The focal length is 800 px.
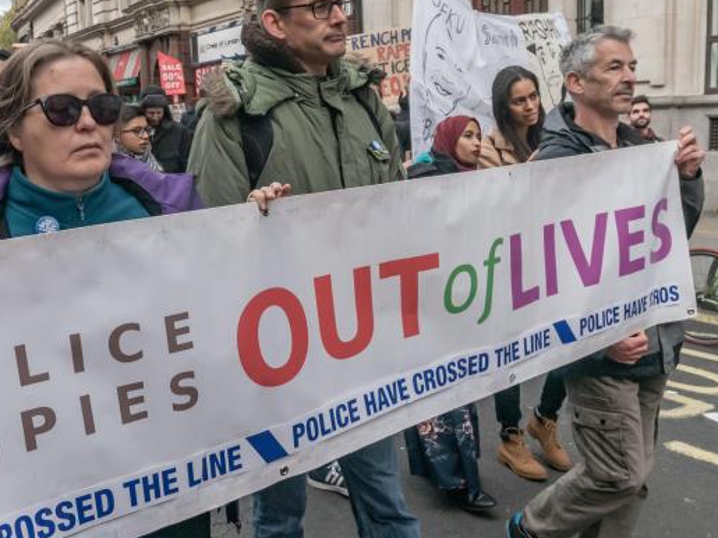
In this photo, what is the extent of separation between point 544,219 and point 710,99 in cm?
1038

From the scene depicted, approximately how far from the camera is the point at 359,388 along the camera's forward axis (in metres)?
2.21

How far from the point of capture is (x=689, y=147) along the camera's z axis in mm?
2957

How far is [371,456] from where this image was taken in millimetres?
2391

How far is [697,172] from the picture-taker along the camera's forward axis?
3.10 metres

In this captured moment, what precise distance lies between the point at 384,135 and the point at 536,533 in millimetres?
1509

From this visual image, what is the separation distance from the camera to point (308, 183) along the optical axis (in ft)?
7.78

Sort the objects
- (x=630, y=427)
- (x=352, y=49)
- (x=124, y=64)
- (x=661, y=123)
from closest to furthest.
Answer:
(x=630, y=427) < (x=352, y=49) < (x=661, y=123) < (x=124, y=64)

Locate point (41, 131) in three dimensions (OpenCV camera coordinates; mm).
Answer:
(-689, -297, 1673)

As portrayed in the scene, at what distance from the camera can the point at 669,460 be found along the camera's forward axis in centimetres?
422

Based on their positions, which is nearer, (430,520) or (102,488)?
(102,488)

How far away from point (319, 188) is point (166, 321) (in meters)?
0.76

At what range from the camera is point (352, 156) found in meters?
2.46

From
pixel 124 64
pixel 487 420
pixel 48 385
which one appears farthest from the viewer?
pixel 124 64

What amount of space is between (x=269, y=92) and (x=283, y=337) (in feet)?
2.50

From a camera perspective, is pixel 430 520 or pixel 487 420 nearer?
pixel 430 520

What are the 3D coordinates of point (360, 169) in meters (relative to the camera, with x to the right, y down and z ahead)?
(0.00, -0.31, 2.47)

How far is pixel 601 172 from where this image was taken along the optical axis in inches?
110

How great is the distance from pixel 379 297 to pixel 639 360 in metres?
1.03

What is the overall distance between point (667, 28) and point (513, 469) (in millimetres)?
9832

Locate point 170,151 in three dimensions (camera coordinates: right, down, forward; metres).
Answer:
(-1.80, -1.12, 7.48)

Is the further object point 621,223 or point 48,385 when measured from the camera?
point 621,223

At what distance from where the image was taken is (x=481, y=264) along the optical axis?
249cm
